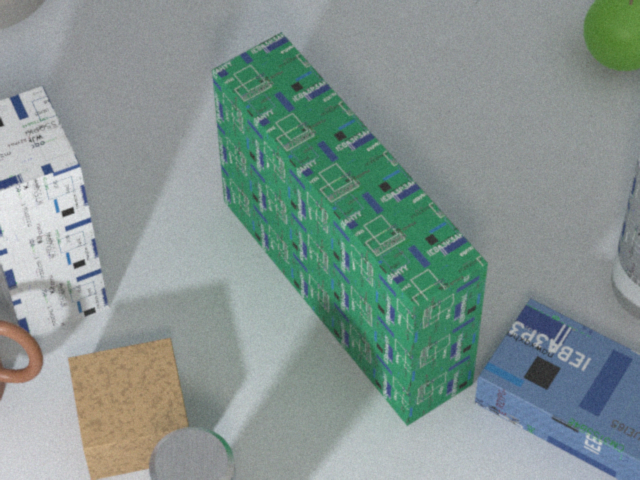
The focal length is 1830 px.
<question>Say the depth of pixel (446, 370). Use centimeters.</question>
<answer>126 centimetres</answer>
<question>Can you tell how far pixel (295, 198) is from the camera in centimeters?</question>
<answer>125 centimetres</answer>
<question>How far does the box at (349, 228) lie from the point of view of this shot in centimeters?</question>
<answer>119 centimetres</answer>
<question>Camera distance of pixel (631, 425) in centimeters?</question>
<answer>125 centimetres</answer>
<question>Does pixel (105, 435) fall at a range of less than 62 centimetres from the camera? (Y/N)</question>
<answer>N</answer>
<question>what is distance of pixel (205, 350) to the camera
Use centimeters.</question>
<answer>133 centimetres</answer>
